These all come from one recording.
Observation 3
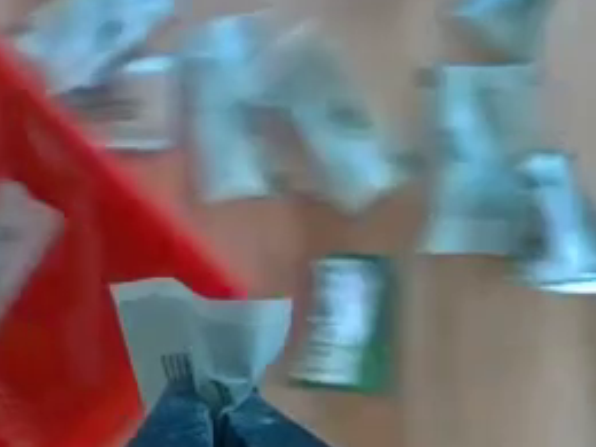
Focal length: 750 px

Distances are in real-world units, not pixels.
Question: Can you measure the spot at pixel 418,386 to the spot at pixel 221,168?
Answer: Approximately 0.102m.

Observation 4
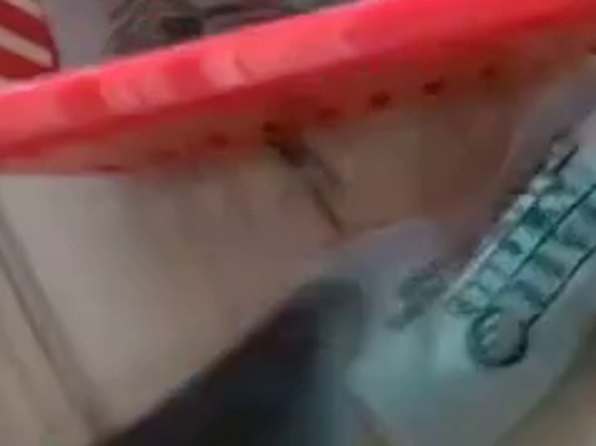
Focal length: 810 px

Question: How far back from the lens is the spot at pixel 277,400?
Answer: Approximately 0.074m.

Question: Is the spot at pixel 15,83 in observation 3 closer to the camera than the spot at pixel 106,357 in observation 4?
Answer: Nope.

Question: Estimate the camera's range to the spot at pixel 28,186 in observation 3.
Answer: Approximately 0.261m.

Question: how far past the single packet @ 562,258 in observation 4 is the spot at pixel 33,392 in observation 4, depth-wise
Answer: Approximately 0.021m.

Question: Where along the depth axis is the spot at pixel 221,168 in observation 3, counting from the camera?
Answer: Approximately 0.262m.

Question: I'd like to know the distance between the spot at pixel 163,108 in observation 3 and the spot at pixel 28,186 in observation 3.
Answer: Approximately 0.057m.

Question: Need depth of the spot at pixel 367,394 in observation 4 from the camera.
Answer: Approximately 0.091m.

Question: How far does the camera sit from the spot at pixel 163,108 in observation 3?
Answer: Approximately 0.261m.

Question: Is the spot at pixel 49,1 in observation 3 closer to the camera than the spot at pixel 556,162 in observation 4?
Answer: Nope.

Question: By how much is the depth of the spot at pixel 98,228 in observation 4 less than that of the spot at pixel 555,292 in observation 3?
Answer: 0.162m.

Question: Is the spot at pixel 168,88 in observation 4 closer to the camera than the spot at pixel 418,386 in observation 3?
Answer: Yep.

